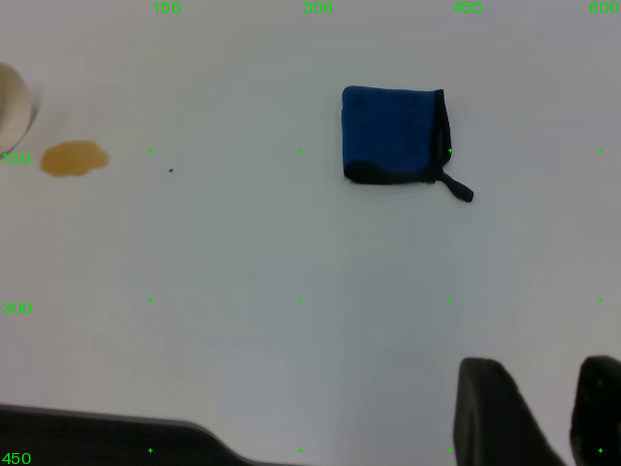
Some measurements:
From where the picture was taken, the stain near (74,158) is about 59.5 cm away.
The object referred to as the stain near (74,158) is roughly 6.6 cm long.
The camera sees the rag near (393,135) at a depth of 59.8 cm.
